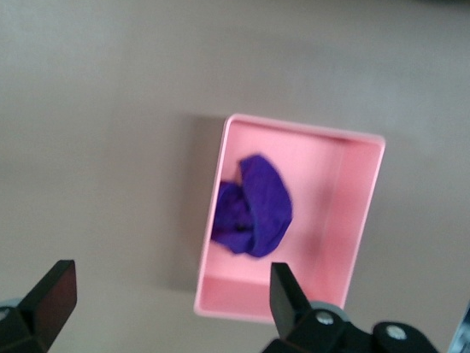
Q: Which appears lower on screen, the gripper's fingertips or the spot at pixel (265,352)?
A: The spot at pixel (265,352)
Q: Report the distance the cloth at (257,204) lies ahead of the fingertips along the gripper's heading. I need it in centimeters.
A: 38.1 centimeters
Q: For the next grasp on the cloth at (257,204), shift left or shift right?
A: Right
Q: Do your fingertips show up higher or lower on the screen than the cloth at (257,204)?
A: Lower
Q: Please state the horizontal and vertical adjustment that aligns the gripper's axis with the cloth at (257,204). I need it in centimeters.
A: 11.3 centimeters to the right; 7.8 centimeters down
